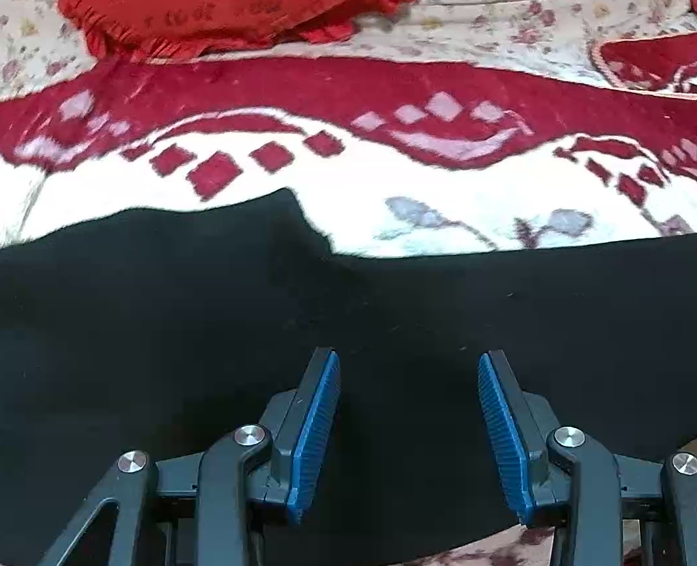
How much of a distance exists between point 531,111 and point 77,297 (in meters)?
0.299

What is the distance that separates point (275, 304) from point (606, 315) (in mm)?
143

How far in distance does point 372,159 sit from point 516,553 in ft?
0.713

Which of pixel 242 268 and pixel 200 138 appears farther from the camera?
pixel 200 138

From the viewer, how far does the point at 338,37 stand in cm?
36.7

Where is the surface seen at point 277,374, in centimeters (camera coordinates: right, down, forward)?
(-2.4, 3.1, 13.3)

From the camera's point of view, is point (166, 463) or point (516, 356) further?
point (516, 356)

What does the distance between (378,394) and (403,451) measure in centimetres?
2.2

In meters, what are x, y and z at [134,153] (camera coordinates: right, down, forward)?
(-0.129, -0.073, 0.206)

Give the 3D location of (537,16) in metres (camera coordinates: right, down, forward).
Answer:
(0.235, -0.351, 0.401)

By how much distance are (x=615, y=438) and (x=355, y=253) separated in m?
0.144

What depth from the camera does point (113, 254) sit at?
0.137 metres

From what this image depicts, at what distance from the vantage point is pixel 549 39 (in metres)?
0.418

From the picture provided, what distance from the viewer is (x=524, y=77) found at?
0.292m

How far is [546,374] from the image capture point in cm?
14.4

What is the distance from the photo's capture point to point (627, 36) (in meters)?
0.411

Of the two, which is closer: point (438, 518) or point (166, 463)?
point (166, 463)

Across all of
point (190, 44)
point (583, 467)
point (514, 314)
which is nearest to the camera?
point (583, 467)

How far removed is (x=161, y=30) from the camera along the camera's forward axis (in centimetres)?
30.3

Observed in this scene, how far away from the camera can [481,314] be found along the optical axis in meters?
0.151

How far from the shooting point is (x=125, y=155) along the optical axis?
0.675 ft

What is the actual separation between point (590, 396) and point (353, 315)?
4.09 inches

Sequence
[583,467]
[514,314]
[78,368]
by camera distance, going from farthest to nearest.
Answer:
1. [514,314]
2. [78,368]
3. [583,467]
